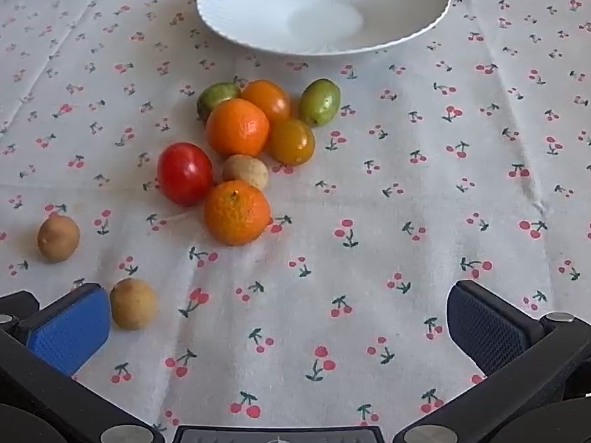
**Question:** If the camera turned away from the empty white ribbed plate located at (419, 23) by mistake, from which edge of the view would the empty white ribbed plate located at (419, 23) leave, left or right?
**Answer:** right

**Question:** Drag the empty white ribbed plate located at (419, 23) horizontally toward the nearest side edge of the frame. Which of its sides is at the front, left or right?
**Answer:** right

